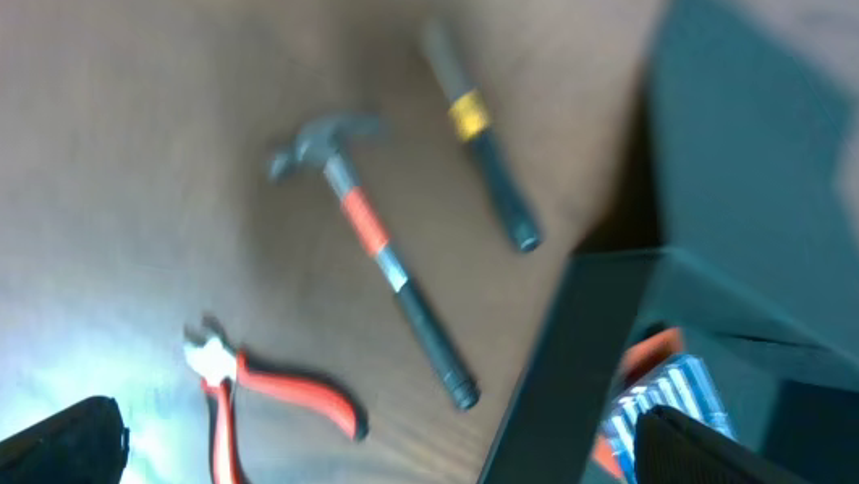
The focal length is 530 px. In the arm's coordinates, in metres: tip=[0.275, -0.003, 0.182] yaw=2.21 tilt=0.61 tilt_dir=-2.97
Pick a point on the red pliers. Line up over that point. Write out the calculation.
Red pliers: at (225, 368)
Spot straight below the gripper: (271, 336)
Gap right in the picture ≈ -0.024 m
Gap up in the picture ≈ -0.015 m
Picture right, in the arm's axes = (cos(yaw), sin(yaw)) = (cos(2.21), sin(2.21)) = (-0.597, 0.803)
Picture up, in the arm's axes = (-sin(yaw), cos(yaw)) = (-0.803, -0.597)
Move = gap right · picture right + gap up · picture up = -0.024 · (-0.597, 0.803) + (-0.015) · (-0.803, -0.597) = (0.026, -0.010) m
New position = tip + move = (0.275, -0.003) + (0.026, -0.010) = (0.301, -0.013) m
Length of the move = √(0.026² + (-0.010)²) = 0.028 m
Lined up before moving (within 0.02 m)? 0.028 ≥ 0.02, so no
